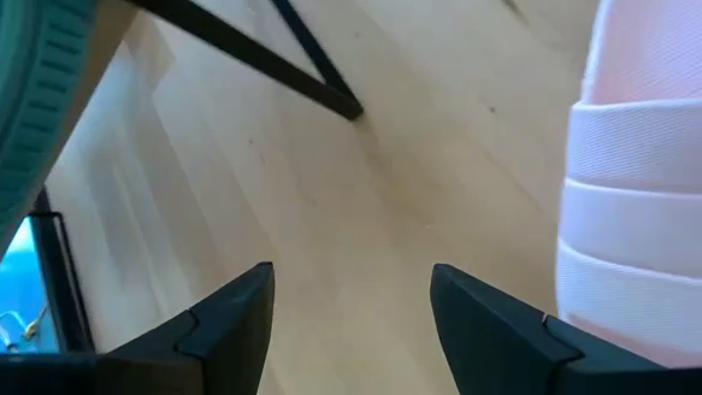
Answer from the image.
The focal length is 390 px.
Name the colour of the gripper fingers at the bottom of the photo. Black
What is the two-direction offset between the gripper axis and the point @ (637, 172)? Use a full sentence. In the plane at right angles to the fingers, the tool must move to align with the point @ (637, 172) by 8.3cm to the right and 2.8cm up.
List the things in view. Gripper fingers, pale wood-look surface, black bars, ribbed teal object, pale pink banded item, blue screen-like area
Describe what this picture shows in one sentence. Two black gripper fingers reach over a pale wood-look surface, with a ribbed teal object at the upper left, a pale pink banded item at the right and a bright blue screen-like area at the lower left.
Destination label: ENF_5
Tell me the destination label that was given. The destination label is ENF_5.
